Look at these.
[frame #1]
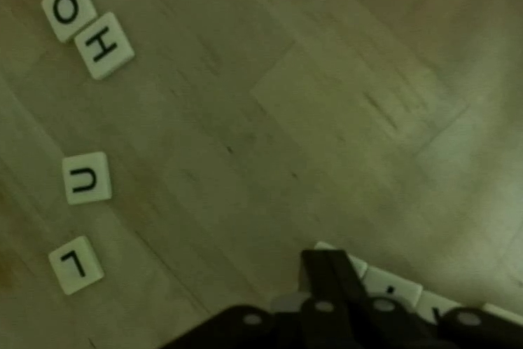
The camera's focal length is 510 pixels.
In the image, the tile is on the left.
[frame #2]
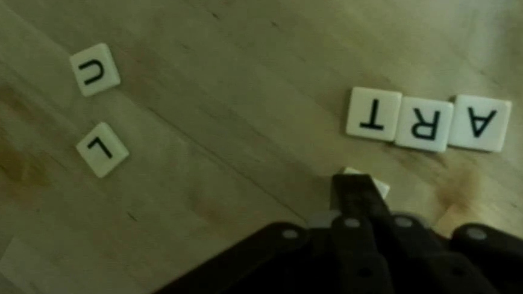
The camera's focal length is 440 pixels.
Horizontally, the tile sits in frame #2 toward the right.
